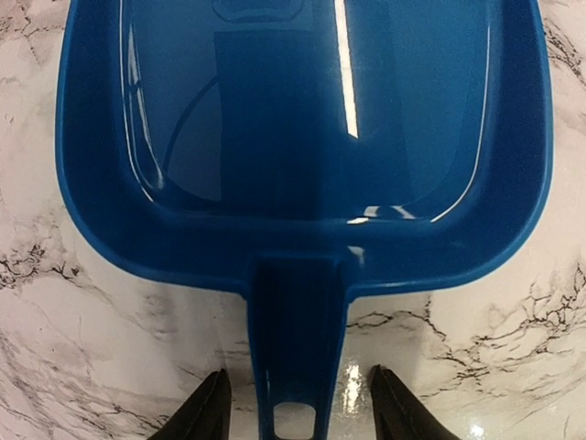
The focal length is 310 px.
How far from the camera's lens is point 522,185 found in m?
0.060

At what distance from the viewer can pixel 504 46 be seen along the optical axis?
6.4cm

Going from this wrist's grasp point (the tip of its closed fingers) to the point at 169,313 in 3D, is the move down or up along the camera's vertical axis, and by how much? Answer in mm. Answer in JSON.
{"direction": "up", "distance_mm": 26}

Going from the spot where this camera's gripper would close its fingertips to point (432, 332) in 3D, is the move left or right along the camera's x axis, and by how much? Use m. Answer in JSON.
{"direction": "right", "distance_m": 0.042}

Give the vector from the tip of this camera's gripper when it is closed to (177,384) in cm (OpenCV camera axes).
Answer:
(-4.6, 0.5, 0.4)

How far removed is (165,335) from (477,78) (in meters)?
0.123

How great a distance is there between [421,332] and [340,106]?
7.1cm

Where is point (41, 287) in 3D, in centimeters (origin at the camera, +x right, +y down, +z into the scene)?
(-10.1, 2.4, 9.1)

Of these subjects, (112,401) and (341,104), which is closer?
(341,104)

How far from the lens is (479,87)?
6.9 cm

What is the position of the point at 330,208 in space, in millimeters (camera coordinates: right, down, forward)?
(8, -5, 79)

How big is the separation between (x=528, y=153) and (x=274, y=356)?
3.17 inches

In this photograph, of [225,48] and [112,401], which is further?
[112,401]

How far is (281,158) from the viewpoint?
0.251 ft

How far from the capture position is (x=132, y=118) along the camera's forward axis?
2.93 inches

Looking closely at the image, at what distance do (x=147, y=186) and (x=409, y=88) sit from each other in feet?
0.245

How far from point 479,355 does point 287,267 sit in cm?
8.1

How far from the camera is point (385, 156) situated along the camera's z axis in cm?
7.5

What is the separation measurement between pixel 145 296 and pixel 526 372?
14.8 centimetres

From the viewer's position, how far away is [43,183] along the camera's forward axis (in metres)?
0.081

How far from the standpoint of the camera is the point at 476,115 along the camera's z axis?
0.071 m

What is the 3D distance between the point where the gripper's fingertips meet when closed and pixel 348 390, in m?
0.016

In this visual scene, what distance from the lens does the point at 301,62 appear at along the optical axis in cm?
7.0

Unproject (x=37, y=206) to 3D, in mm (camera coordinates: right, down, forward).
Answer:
(-93, -7, 83)
